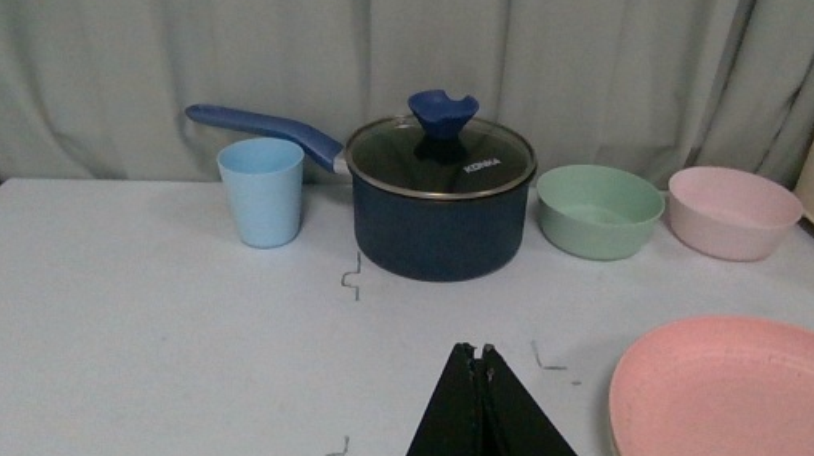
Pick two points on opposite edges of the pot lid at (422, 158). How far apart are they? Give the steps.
Physical size: about 16.5 cm
Endpoints: (345, 156), (534, 161)
Apparent size = sqrt((534 - 345)^2 + (161 - 156)^2) = 189 px
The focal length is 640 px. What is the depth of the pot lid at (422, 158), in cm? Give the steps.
Depth = focal length * physical size / apparent size = 640 * 16.5 / 189 = 55.9 cm
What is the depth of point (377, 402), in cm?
43.7
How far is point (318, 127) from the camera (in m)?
0.646
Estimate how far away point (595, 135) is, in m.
0.646
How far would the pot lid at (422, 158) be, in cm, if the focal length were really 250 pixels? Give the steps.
Depth = focal length * physical size / apparent size = 250 * 16.5 / 189 = 21.8 cm
